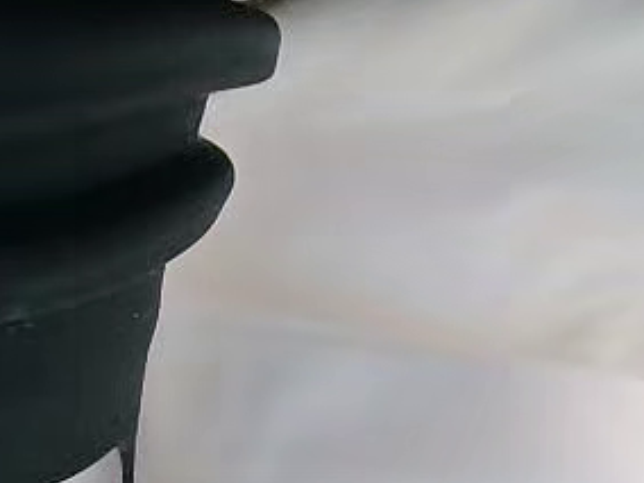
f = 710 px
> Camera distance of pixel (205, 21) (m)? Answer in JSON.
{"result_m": 0.083}
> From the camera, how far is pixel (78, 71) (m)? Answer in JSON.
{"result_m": 0.072}
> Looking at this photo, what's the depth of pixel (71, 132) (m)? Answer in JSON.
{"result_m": 0.076}
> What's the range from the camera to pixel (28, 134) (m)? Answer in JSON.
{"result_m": 0.073}
